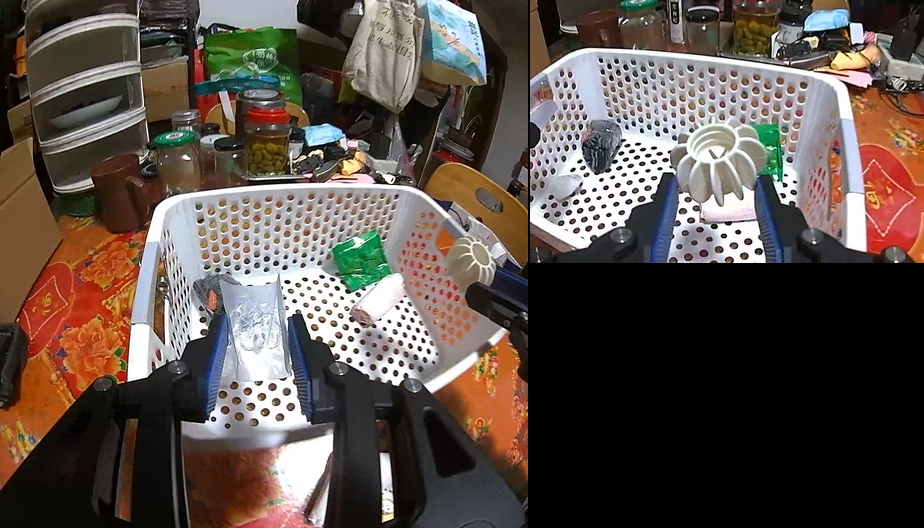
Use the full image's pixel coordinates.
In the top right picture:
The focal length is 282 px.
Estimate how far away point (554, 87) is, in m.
0.28
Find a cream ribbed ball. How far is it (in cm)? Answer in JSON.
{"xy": [721, 165], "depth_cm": 11.4}
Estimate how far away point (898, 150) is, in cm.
33.6
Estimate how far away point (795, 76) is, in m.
0.26
